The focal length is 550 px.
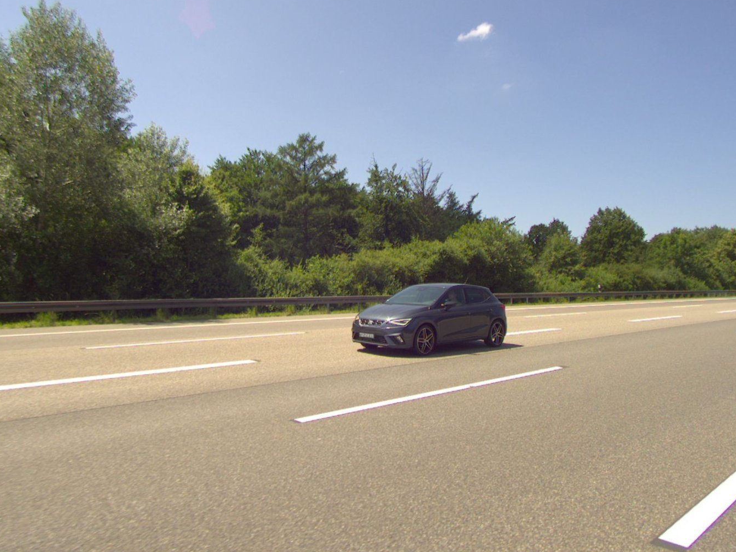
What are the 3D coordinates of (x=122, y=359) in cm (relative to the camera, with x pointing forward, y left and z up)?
(970, 454, -148)

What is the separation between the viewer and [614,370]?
9.63 metres

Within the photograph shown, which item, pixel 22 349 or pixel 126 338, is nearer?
pixel 22 349

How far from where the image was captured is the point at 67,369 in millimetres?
8493

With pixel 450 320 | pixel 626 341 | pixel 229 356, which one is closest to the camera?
pixel 229 356

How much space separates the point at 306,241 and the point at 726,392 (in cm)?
4687

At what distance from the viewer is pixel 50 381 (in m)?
7.49

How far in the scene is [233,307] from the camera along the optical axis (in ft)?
84.7

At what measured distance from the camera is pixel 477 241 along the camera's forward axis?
136ft

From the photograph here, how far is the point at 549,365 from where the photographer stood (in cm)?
994

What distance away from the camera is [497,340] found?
1307cm

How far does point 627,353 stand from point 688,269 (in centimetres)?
7699

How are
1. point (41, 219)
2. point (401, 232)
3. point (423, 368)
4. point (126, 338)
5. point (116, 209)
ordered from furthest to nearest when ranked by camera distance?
point (401, 232), point (116, 209), point (41, 219), point (126, 338), point (423, 368)

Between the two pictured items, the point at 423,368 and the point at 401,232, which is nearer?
the point at 423,368

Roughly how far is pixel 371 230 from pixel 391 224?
15.5ft

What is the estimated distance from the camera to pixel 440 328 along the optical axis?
11.6 metres

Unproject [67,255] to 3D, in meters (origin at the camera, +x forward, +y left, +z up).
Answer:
(21.64, 12.44, 0.83)

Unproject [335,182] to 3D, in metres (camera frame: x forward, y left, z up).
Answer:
(63.67, 3.88, 10.47)

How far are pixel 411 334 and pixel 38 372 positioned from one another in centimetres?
673

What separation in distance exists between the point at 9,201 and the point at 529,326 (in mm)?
19059

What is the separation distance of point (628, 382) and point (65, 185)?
21124 mm

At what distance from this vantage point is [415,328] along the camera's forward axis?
11010mm

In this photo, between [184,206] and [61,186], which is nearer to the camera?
[61,186]
